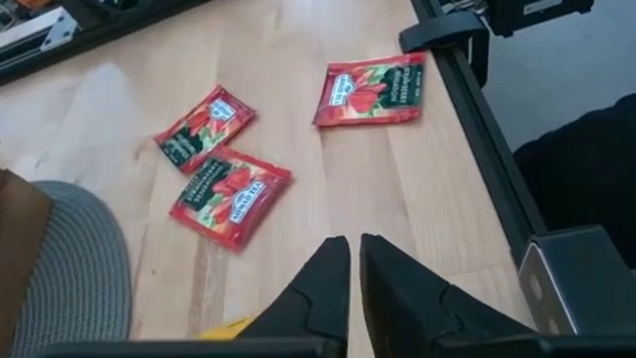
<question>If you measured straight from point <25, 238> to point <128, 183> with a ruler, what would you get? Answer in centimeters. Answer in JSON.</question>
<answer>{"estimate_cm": 8.7}</answer>
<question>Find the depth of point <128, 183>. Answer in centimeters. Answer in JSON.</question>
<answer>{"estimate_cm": 33.8}</answer>
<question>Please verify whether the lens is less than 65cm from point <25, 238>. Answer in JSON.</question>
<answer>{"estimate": true}</answer>
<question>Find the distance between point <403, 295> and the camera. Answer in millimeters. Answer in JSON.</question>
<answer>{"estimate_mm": 71}</answer>
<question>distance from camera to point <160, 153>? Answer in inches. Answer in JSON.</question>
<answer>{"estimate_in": 13.7}</answer>
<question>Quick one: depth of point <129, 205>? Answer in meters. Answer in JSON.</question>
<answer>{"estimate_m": 0.323}</answer>
